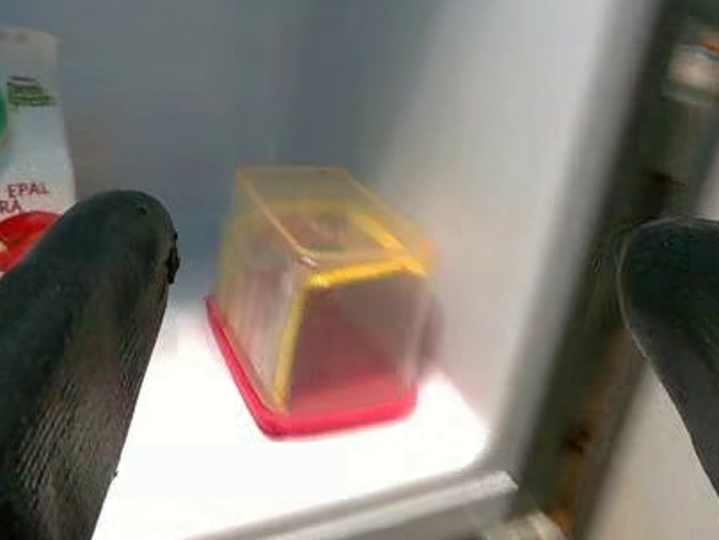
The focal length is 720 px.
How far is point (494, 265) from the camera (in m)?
0.25
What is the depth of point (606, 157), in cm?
21.4
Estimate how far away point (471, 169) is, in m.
0.26
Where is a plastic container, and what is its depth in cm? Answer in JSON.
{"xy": [318, 302], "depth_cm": 24.1}
